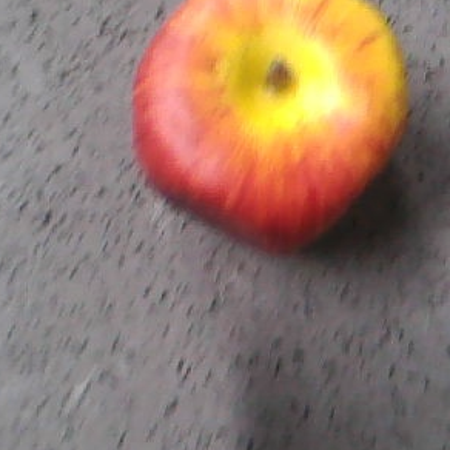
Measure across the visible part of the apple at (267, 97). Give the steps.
True size ≈ 6.1 cm
Opposite edges: (157, 34), (385, 166)
Size in pixels = √((385 - 157)² + (166 - 34)²) = 263 px
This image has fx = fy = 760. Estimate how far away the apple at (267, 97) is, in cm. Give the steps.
Depth = focal length × true size / size in pixels = 760 × 6.1 / 263 = 17.6 cm
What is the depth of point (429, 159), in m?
0.236
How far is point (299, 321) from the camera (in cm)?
22.2
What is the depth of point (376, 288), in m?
0.225
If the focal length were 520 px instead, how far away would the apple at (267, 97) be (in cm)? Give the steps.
Depth = focal length × true size / size in pixels = 520 × 6.1 / 263 = 12.1 cm
